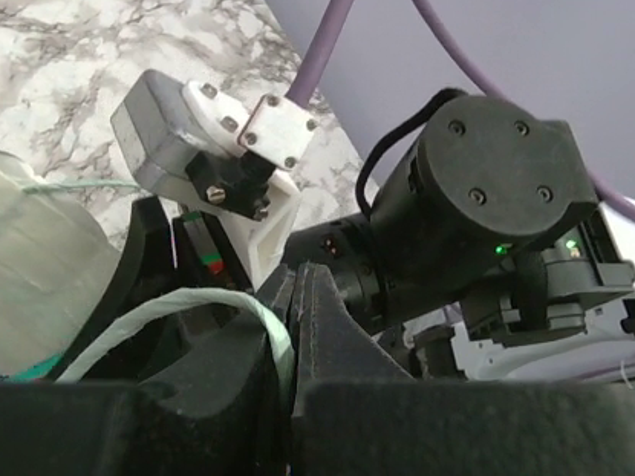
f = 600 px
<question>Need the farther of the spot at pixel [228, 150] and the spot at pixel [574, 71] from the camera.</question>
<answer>spot at pixel [574, 71]</answer>
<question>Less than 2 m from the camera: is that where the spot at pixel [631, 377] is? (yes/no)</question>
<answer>yes</answer>
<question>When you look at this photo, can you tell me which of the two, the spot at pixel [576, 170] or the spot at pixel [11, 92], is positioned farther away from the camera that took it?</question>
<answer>spot at pixel [11, 92]</answer>
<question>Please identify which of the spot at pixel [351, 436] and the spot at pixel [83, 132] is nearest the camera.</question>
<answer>spot at pixel [351, 436]</answer>
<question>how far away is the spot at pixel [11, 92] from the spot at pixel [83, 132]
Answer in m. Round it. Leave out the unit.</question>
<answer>0.07</answer>
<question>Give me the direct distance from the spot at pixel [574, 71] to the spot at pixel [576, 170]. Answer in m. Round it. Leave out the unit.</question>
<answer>0.62</answer>
